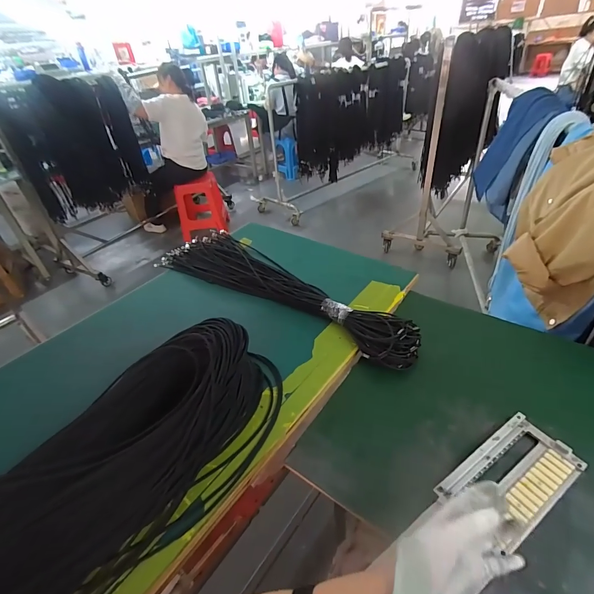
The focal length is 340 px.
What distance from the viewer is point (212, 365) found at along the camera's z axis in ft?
1.708

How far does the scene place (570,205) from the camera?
0.694 meters

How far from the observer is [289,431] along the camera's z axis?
0.551 m

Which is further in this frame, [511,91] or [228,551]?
[511,91]

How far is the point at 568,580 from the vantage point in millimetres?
386

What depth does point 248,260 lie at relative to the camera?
88.4 centimetres

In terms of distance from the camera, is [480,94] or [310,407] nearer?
[310,407]

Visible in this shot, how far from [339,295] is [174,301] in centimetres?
52.7

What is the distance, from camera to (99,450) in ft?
1.664

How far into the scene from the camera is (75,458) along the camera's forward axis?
0.500 meters

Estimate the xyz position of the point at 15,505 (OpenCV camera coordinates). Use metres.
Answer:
(-0.373, 0.277, 0.448)

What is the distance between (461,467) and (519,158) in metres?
1.153

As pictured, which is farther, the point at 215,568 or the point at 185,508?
the point at 215,568

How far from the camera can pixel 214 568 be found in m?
0.734

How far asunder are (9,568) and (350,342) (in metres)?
0.581

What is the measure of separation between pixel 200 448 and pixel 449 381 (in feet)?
1.476

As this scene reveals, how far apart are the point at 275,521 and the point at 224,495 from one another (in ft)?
1.520

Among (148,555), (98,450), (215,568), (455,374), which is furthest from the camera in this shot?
(215,568)

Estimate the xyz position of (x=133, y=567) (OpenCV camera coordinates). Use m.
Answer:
(-0.206, 0.340, 0.424)

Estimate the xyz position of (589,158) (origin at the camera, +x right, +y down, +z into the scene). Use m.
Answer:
(0.608, -0.287, 0.702)

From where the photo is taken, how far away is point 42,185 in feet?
6.971

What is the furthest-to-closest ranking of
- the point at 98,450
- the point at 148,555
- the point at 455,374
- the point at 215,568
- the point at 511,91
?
the point at 511,91 → the point at 215,568 → the point at 455,374 → the point at 98,450 → the point at 148,555

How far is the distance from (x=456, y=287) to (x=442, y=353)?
1369 mm
